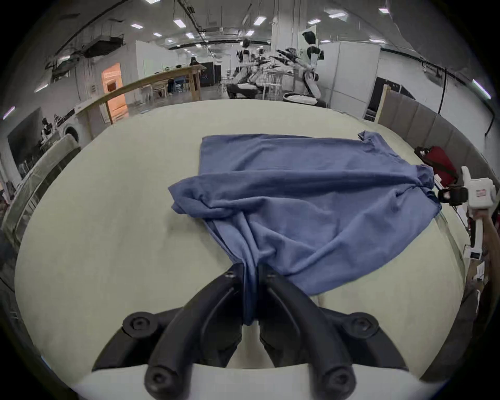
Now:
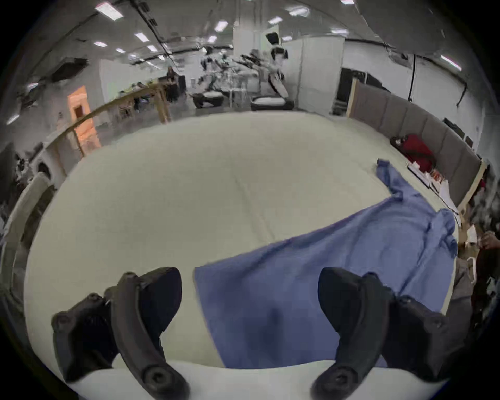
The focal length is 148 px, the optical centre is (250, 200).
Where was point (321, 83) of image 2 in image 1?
[355, 89]
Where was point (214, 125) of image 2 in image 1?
[241, 105]
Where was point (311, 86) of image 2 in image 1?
[345, 91]
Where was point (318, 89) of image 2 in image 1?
[351, 94]
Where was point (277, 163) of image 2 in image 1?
[289, 134]
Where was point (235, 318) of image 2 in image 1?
[208, 225]
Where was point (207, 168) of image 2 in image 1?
[225, 129]
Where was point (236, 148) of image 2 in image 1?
[255, 120]
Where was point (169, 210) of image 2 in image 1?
[185, 150]
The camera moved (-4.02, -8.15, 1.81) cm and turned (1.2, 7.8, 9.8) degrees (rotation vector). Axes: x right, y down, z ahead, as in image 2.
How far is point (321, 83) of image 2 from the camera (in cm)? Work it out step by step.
In image 1: (355, 89)
Lens distortion: too large to triangulate
Depth: about 198.2 cm
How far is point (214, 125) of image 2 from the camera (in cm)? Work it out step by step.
In image 1: (241, 105)
Lens distortion: too large to triangulate
Depth: about 54.6 cm
